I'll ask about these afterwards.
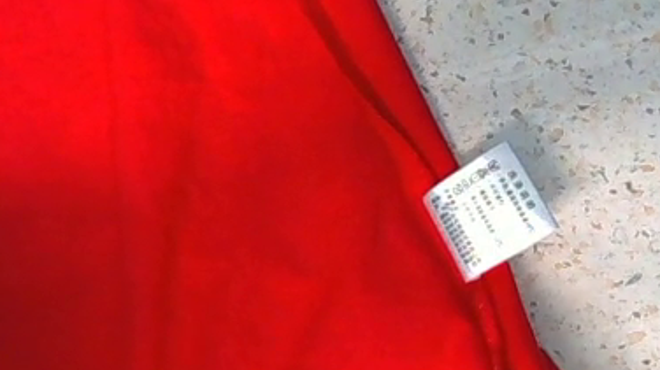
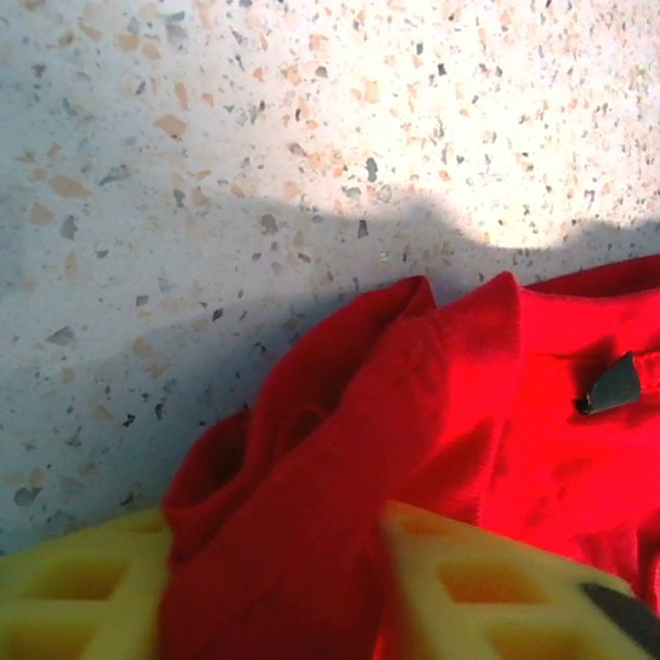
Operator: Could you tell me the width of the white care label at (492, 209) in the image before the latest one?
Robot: 31 mm
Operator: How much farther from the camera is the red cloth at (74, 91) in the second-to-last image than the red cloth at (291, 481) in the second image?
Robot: 195 mm
